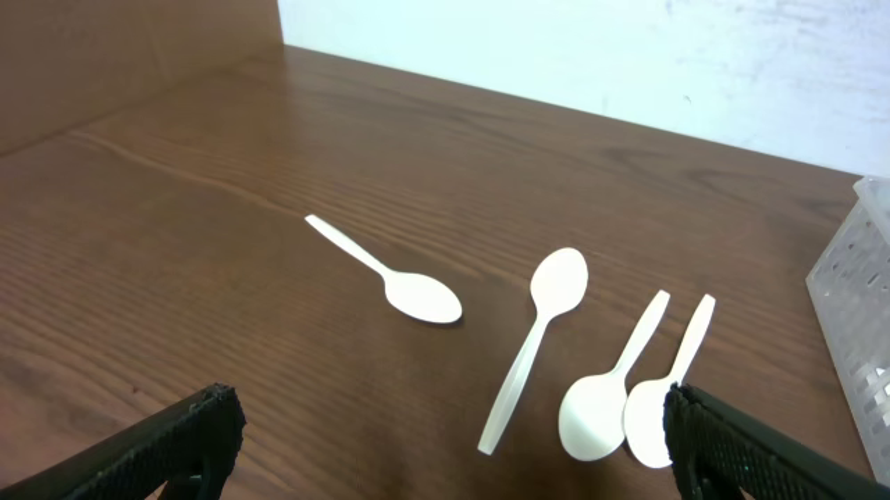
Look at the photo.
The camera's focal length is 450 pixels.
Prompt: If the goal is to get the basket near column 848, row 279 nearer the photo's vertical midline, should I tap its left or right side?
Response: Right.

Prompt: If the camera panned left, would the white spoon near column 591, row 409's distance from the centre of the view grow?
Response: Yes.

